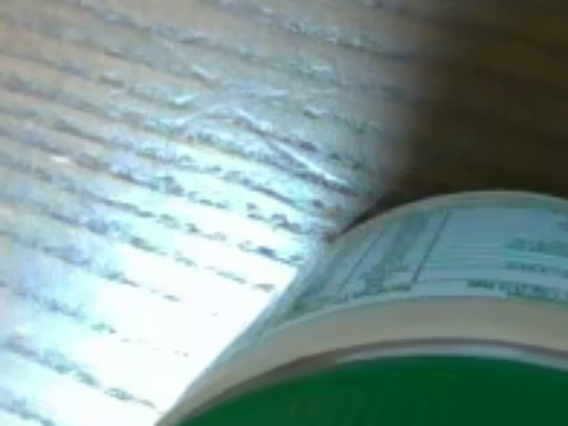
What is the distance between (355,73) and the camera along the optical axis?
0.395 feet

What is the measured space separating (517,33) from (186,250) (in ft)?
0.173

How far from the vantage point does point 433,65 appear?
117 millimetres

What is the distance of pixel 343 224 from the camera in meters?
0.125

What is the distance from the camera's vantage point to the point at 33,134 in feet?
0.441

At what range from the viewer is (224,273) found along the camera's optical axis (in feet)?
0.430

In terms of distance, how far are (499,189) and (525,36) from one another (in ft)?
0.064

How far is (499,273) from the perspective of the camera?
89 mm

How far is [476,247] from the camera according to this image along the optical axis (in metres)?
0.098

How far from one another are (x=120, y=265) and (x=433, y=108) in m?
0.048

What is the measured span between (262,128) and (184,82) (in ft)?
0.038

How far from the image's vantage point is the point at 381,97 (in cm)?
12.0

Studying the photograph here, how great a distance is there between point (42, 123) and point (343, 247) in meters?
0.045

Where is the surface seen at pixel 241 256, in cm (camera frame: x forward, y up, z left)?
(13.0, -0.6, 0.5)

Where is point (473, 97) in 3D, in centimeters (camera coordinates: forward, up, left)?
(11.7, 1.5, -2.4)

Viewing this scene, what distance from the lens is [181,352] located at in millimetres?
135

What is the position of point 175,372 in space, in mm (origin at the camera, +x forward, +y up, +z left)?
(136, -23, 14)

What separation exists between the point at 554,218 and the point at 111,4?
6.3 centimetres
